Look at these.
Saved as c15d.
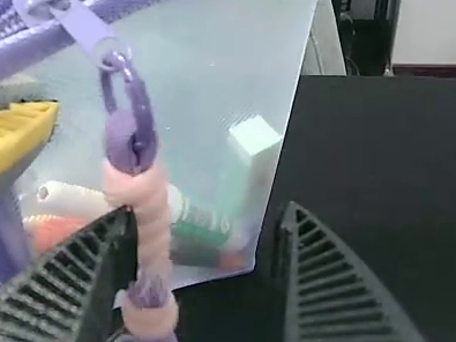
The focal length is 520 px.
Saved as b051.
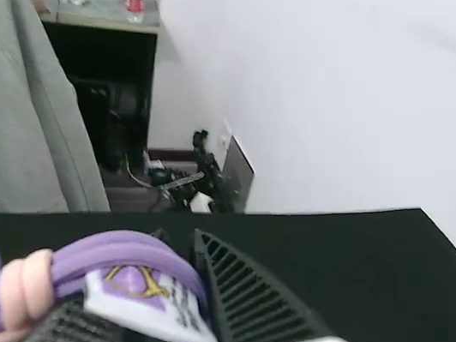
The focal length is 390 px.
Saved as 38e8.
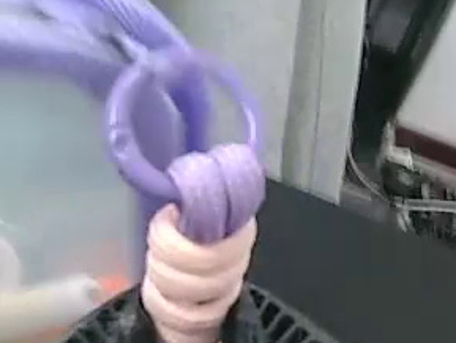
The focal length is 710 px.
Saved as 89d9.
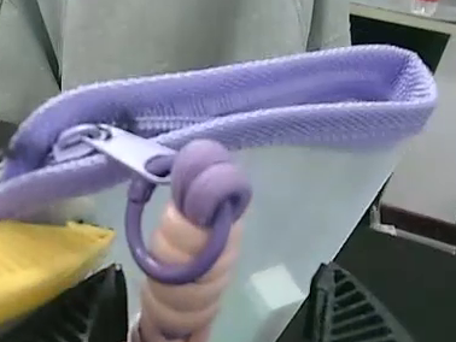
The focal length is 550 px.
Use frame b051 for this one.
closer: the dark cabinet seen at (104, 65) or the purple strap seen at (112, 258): The purple strap.
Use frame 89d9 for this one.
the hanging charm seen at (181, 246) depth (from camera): 122 millimetres.
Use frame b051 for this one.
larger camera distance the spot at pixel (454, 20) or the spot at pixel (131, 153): The spot at pixel (131, 153).
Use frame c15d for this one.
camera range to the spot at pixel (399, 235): 315 millimetres.
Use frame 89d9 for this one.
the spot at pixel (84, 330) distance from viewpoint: 102 millimetres.
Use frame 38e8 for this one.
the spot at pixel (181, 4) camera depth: 565 millimetres.
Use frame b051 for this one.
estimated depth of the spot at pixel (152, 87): 1732 millimetres.
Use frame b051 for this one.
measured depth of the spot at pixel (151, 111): 1795 millimetres.
